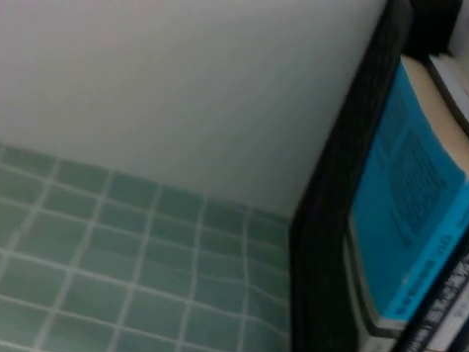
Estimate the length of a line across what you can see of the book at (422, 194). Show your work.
True size: about 14.0 cm
Edges: (378, 329), (449, 113)
Apparent size = sqrt((449 - 378)^2 + (329 - 113)^2) = 227 px
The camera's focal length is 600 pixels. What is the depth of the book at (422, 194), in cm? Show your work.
Depth = focal length * true size / apparent size = 600 * 14.0 / 227 = 37.0 cm
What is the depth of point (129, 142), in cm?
61.1
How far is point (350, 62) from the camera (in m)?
0.57
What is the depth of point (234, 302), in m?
0.54
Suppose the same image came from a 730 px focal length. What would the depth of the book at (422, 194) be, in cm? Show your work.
Depth = focal length * true size / apparent size = 730 * 14.0 / 227 = 45.0 cm
